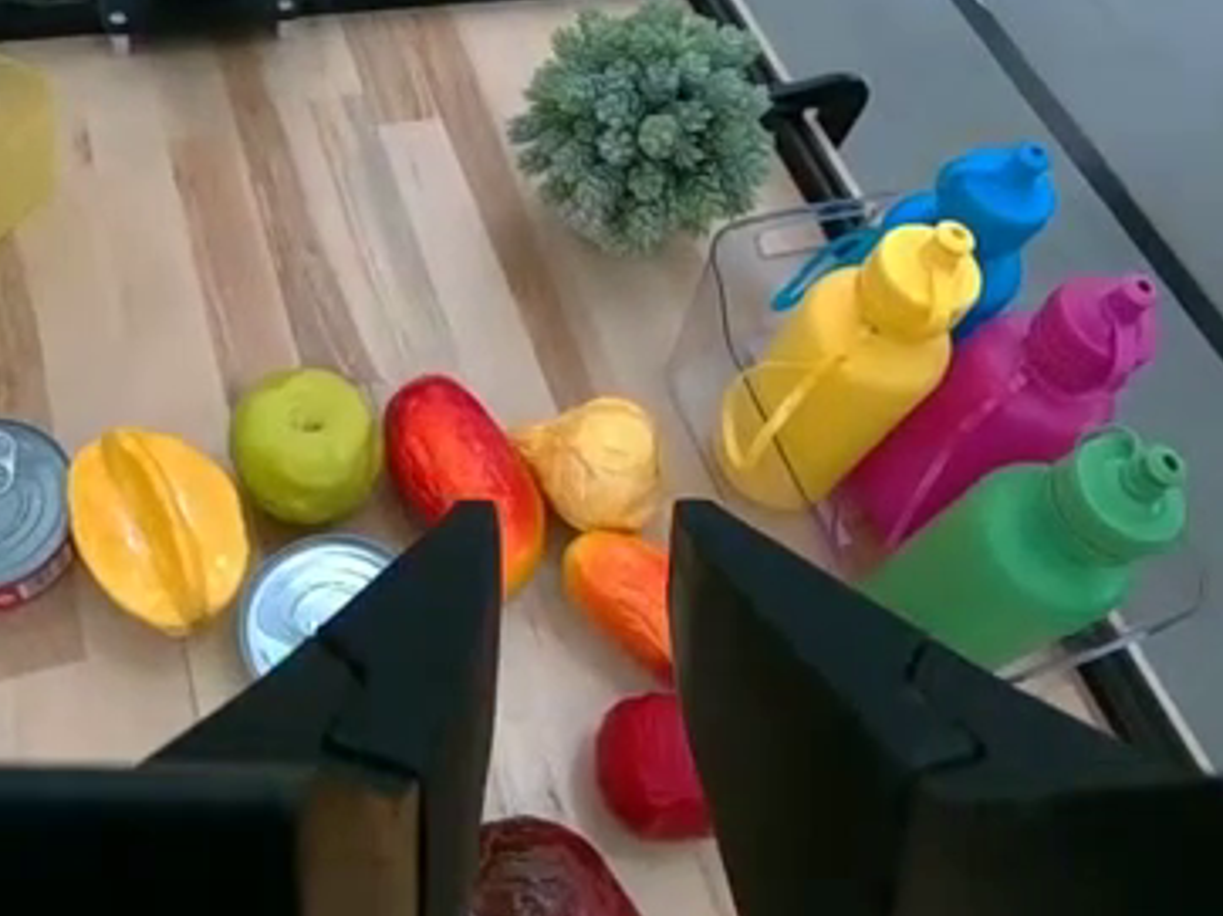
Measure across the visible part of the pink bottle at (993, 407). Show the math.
True size ≈ 18.8 cm
Edge pixels: (834, 503), (1153, 313)
Size in pixels = sqrt((1153 - 834)^2 + (503 - 313)^2) = 371 px
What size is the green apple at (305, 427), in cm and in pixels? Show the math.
True size ≈ 7.2 cm
Edge pixels: (305, 370), (305, 522)
Size in pixels = 522 - 370 = 152 px
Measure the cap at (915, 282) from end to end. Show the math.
True size ≈ 4.9 cm
Edge pixels: (861, 292), (978, 272)
Size in pixels = sqrt((978 - 861)^2 + (292 - 272)^2) = 119 px
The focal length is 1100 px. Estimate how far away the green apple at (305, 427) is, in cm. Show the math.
Distance from the camera = focal length * true size / size in pixels = 1100 * 7.2 / 152 = 52.1 cm
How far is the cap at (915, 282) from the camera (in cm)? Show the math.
Distance from the camera = focal length * true size / size in pixels = 1100 * 4.9 / 119 = 45.3 cm
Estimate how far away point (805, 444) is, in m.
0.535
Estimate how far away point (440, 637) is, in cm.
7.5
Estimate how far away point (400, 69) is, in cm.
73.9
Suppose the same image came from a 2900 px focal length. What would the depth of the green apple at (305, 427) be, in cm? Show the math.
Distance from the camera = focal length * true size / size in pixels = 2900 * 7.2 / 152 = 137.4 cm
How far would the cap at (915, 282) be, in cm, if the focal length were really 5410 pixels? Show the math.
Distance from the camera = focal length * true size / size in pixels = 5410 * 4.9 / 119 = 222.8 cm
